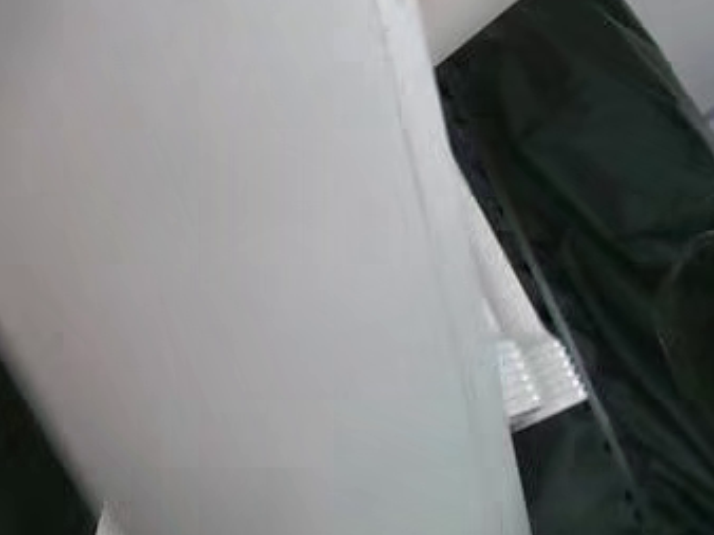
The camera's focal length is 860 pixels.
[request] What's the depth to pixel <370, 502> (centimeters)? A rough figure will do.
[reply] Maybe 6 cm.
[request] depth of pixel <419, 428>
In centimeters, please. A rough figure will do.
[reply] 7 cm, roughly.
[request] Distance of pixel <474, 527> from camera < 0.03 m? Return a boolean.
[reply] False
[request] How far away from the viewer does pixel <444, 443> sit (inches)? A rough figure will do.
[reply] I'd estimate 3 in.
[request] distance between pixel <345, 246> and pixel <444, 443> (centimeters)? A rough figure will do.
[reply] About 2 cm.
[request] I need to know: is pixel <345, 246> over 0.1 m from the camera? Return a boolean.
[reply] False
